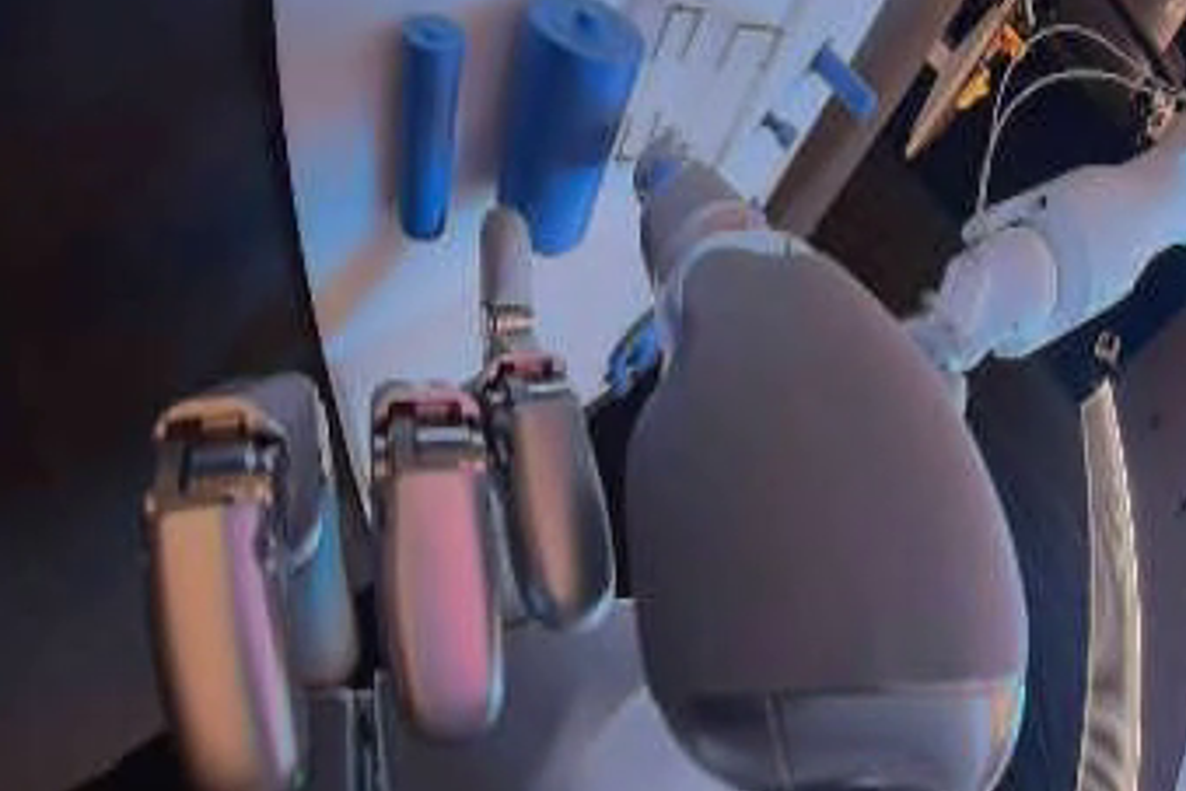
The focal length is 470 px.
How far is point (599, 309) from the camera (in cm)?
30.1
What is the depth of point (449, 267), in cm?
16.9
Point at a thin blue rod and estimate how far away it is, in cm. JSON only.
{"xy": [432, 124], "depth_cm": 10.3}
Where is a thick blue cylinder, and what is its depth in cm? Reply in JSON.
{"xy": [568, 117], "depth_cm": 11.8}
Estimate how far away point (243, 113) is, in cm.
8.2
